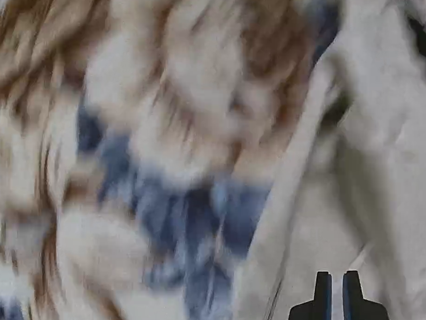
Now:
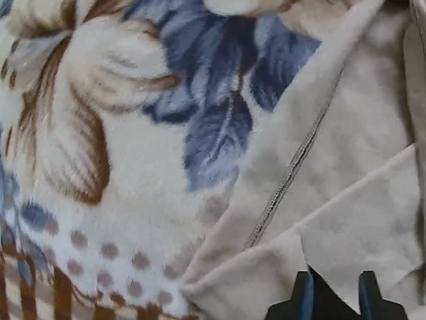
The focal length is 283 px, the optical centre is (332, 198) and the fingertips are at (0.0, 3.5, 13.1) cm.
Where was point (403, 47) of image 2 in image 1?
[340, 163]
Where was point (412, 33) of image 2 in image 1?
[346, 151]
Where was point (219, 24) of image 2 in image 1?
[181, 200]
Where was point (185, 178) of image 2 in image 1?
out of view
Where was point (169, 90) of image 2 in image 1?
[159, 261]
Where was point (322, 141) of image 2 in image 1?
[291, 272]
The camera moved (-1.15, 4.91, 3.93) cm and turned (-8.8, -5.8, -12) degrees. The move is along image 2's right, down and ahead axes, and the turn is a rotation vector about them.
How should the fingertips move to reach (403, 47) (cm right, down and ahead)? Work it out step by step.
In image 1: (340, 163)
Lens distortion: too large to triangulate
Depth ≈ 16.3 cm
Right of the camera ≈ 4.6 cm
Down from the camera ≈ -10.0 cm
Offset = (right, down, depth) - fingertips = (4.6, -10.0, 16.3) - (0.0, 3.5, 13.1) = (4.6, -13.5, 3.2) cm
Between the fingers? no
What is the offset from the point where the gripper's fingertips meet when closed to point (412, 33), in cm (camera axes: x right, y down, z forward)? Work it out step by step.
In image 1: (346, 151)
Lens distortion: too large to triangulate
Depth ≈ 15.5 cm
Right of the camera ≈ 5.2 cm
Down from the camera ≈ -10.7 cm
Offset = (right, down, depth) - fingertips = (5.2, -10.7, 15.5) - (0.0, 3.5, 13.1) = (5.2, -14.2, 2.4) cm
Between the fingers? no
